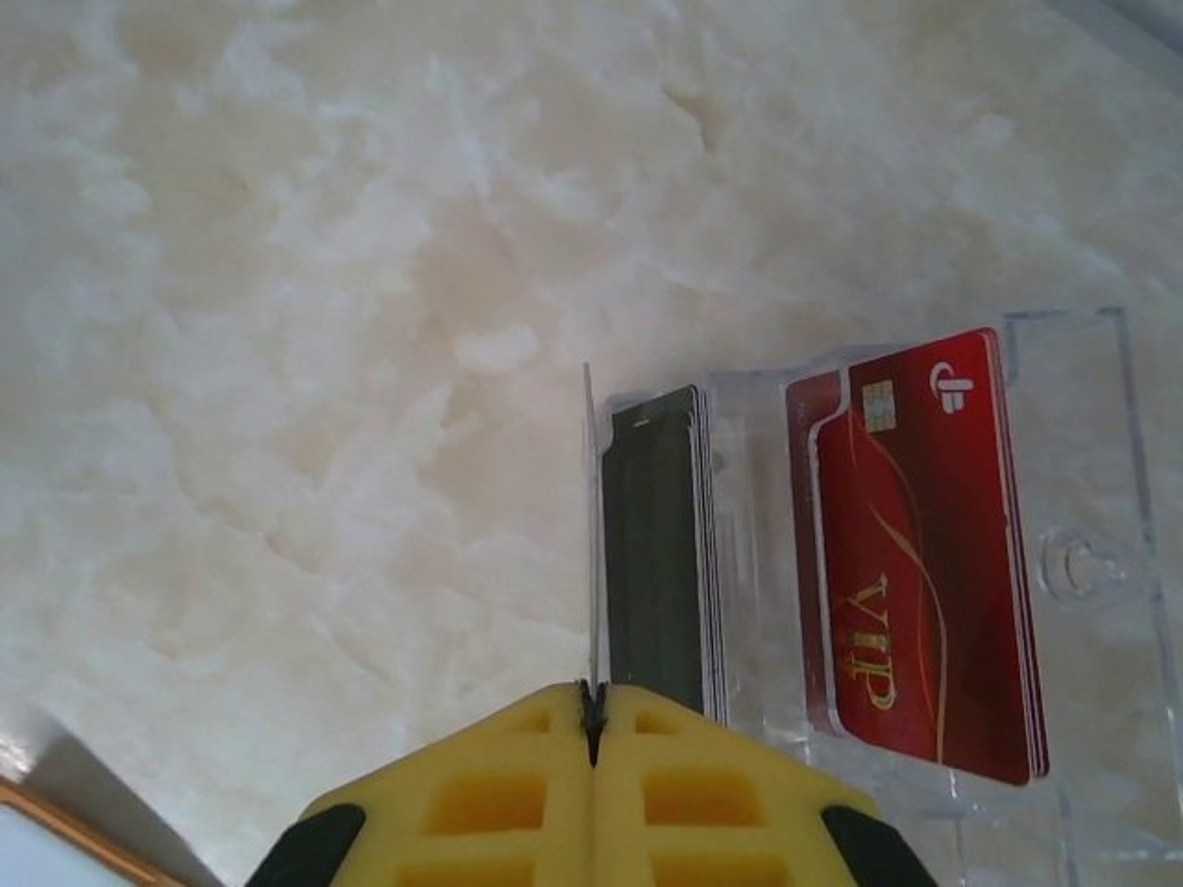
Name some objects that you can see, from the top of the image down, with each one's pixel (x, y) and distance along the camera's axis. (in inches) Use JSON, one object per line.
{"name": "red VIP card", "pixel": [917, 640], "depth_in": 5.9}
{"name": "clear plastic card holder", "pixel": [1108, 806], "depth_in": 8.8}

